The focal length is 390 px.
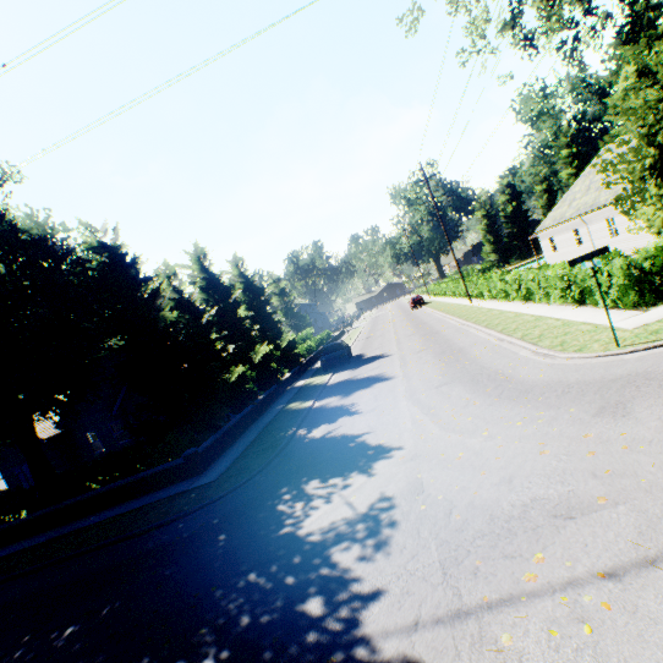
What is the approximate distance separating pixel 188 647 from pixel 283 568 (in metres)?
1.62

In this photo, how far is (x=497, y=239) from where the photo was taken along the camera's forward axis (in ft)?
202

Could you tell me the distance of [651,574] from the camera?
3.58 m

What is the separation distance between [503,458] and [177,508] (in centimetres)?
917

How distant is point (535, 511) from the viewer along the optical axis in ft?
16.8

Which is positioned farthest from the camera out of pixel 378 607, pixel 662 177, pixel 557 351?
pixel 557 351

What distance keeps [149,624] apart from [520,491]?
633 centimetres

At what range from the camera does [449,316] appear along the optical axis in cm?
2955

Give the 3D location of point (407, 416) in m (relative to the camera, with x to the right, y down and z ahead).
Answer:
(2.22, 2.50, 11.12)

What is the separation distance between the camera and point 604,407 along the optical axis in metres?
7.05

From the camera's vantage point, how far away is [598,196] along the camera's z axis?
93.8 feet

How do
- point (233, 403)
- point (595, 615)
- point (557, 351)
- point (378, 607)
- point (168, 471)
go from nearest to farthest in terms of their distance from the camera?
point (595, 615) < point (378, 607) < point (557, 351) < point (168, 471) < point (233, 403)

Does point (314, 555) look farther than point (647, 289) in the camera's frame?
No

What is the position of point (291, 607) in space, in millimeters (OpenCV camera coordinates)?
(-552, 3865, 5251)

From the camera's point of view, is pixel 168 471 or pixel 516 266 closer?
pixel 168 471

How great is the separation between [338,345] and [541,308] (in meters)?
13.6

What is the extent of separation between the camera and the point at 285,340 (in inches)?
1299

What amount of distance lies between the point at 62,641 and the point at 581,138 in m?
85.8

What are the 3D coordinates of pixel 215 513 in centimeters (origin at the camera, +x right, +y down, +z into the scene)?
(-294, 467, 984)

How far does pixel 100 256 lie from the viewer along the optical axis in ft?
56.1

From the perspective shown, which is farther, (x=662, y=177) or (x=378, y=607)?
(x=662, y=177)

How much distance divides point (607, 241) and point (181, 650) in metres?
34.0

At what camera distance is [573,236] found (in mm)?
32925
